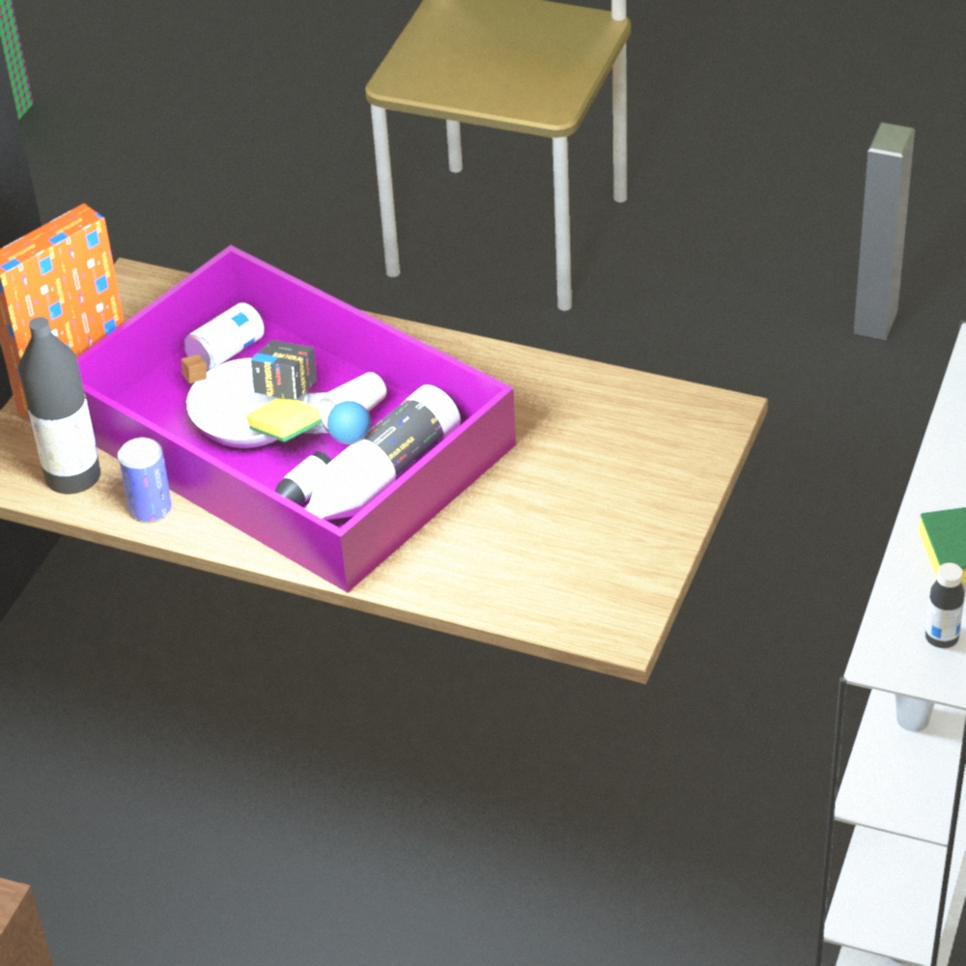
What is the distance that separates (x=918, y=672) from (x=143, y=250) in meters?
2.553

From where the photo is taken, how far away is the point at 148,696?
4260 millimetres

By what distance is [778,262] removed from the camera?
505.2 centimetres

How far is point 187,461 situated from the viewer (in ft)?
12.034

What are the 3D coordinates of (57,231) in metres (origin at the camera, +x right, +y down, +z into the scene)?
(-0.657, -0.388, 3.735)

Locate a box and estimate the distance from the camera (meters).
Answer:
(58, 288), 3.762 meters

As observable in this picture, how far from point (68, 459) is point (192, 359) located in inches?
10.60

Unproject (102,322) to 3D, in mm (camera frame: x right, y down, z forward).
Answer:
(-608, -257, 3867)

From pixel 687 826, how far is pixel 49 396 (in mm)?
1266

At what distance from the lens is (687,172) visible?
529.1 cm

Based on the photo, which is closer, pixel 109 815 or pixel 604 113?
pixel 109 815

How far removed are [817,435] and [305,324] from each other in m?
1.179

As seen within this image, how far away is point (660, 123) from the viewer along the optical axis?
542.7 centimetres

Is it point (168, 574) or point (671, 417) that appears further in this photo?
point (168, 574)

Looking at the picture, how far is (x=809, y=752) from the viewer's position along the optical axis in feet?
13.459

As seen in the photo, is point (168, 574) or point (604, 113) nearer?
point (168, 574)

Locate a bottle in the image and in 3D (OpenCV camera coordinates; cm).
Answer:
(58, 411), at (-63.9, -10.7, 364.5)

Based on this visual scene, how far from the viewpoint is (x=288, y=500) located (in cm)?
355.7

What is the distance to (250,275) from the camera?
399.5 cm
